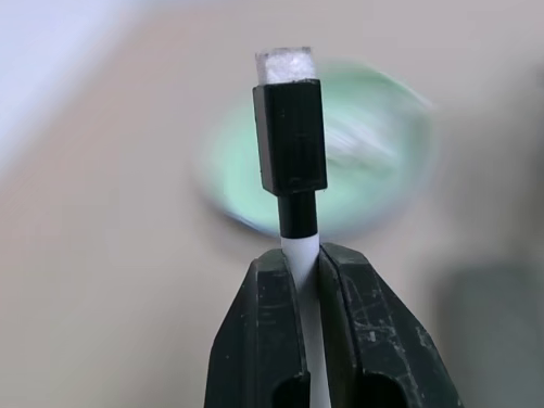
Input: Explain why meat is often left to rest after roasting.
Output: Resting lets the juices settle back into the meat so that fewer run out when it is cut.
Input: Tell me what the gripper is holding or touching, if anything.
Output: The gripper is holding a marker with a white body.
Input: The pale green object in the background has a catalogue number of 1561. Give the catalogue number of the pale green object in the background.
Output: The catalogue number of the pale green object is 1561.
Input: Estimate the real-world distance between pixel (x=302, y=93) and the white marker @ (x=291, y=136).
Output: That's roughly 0.9 cm.
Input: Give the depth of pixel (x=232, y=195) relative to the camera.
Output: Maybe 37.4 cm.
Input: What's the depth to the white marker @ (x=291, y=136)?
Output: The white marker @ (x=291, y=136) sits about 8.8 cm away.
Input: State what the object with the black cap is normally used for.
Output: Writing or drawing
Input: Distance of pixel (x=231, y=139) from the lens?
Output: Somewhere near 42.0 cm.
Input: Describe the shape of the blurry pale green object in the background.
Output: Round or oval
